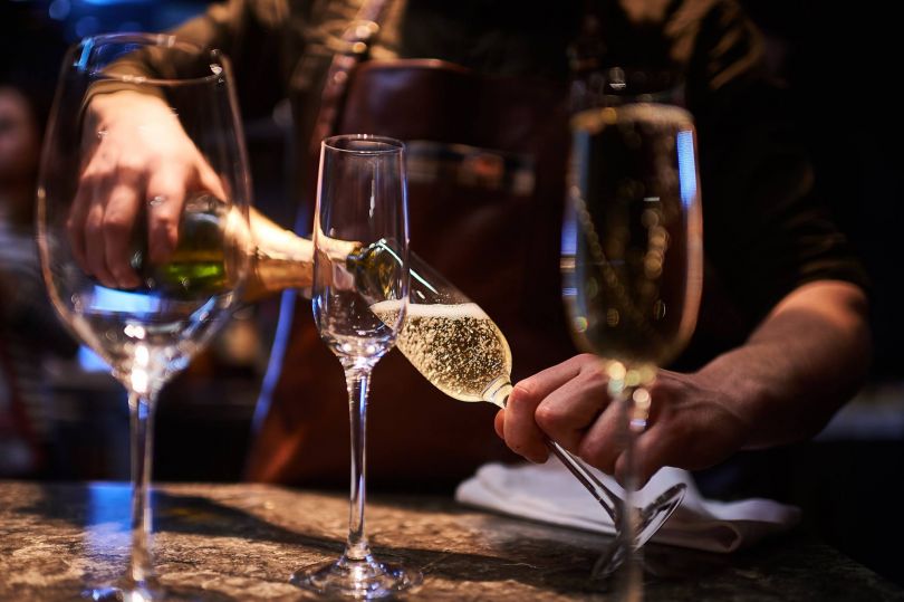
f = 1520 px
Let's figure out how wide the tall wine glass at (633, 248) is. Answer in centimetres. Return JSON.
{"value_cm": 5.5}
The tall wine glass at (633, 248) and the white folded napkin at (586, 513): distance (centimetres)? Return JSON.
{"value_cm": 25.8}
